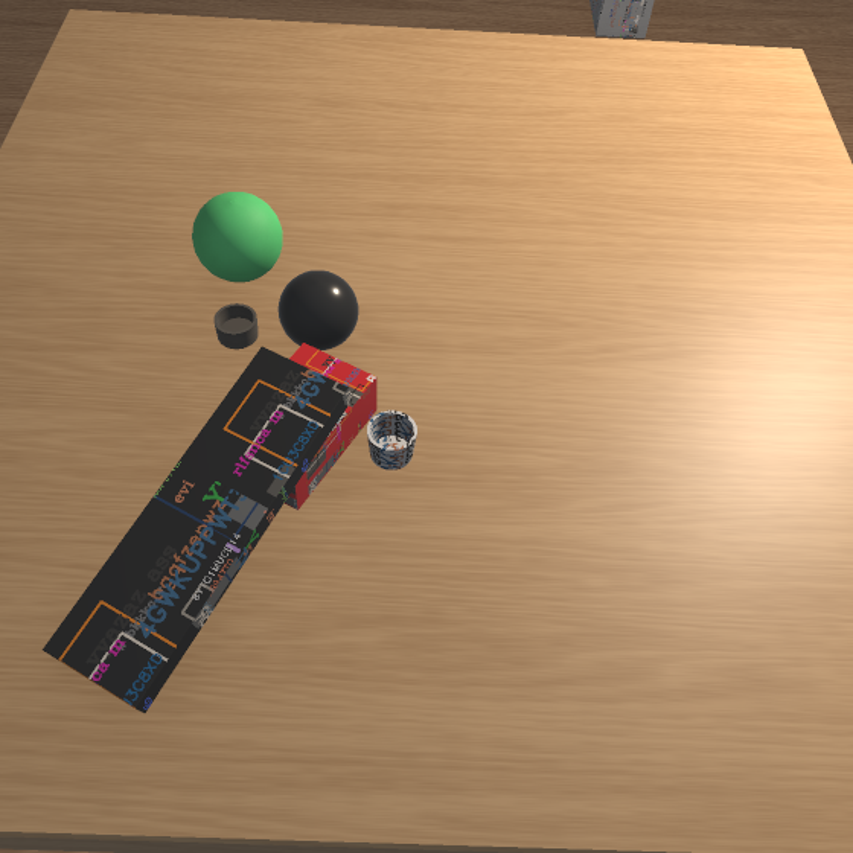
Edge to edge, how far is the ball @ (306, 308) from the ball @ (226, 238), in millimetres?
33
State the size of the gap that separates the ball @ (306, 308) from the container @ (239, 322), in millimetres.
18
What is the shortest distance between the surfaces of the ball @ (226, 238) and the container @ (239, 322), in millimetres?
22
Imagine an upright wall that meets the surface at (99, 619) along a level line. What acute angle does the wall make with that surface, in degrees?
77
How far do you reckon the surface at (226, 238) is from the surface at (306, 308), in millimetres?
88
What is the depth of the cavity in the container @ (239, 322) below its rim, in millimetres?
12
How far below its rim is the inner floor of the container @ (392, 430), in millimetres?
22
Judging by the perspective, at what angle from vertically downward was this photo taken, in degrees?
38
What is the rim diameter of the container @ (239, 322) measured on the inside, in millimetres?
26
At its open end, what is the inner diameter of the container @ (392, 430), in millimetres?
28
